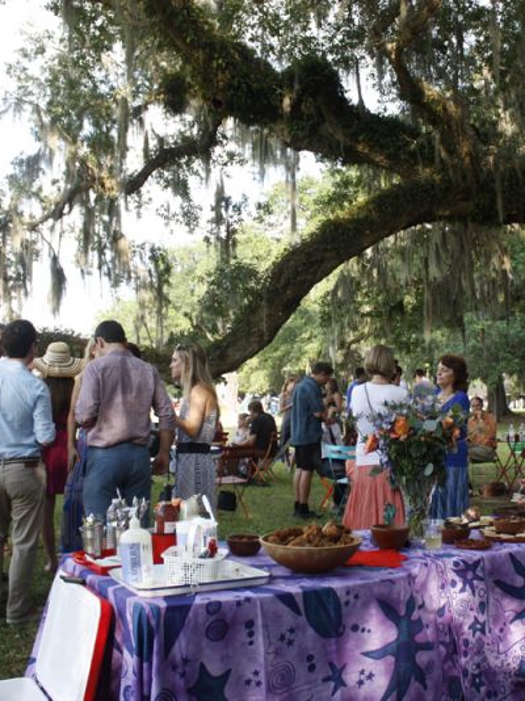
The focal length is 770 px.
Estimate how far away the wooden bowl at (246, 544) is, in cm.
288.1
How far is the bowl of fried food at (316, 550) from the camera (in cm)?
265.2
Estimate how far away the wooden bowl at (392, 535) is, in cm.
304.7
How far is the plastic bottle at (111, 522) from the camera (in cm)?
290.1
